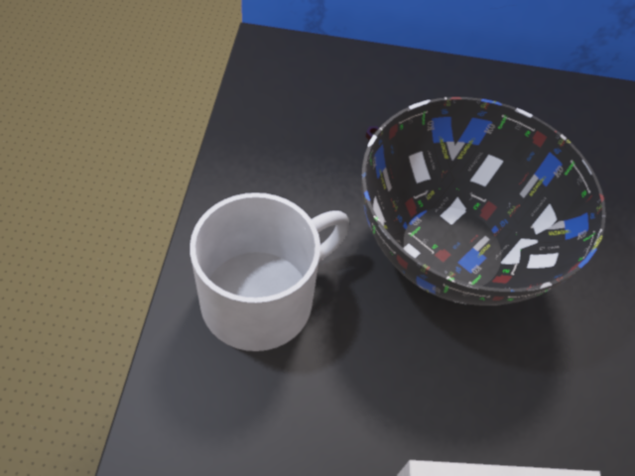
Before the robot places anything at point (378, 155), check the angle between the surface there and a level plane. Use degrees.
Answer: 74 degrees.
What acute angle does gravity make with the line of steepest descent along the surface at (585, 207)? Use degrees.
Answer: 13 degrees.
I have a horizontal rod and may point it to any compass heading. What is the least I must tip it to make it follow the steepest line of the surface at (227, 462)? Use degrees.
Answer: 0 degrees.
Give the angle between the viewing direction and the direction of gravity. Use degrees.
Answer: 34 degrees.
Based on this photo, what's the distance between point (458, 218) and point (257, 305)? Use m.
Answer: 0.212 meters.
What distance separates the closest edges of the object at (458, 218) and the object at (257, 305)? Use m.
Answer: 0.013 meters.
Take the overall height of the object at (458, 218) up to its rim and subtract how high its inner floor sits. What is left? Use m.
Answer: 0.083 meters.
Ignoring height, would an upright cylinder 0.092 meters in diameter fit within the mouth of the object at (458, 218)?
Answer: Yep.
